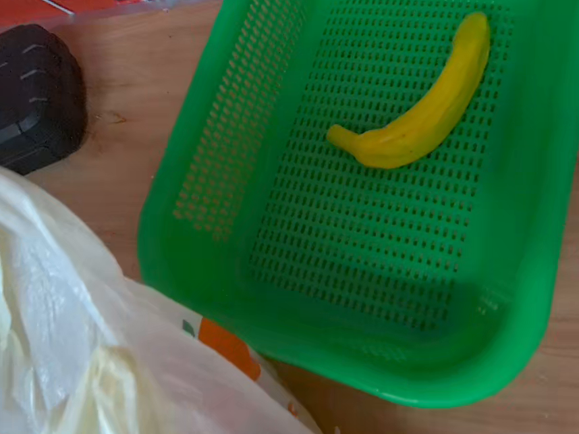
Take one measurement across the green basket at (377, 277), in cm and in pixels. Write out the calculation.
True size ≈ 26.1 cm
Edges: (196, 70), (578, 140)
Size in pixels = √((578 − 196)² + (140 − 70)²) = 388 px
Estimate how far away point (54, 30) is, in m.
0.58
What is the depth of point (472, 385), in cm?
23.5
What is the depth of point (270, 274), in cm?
38.9
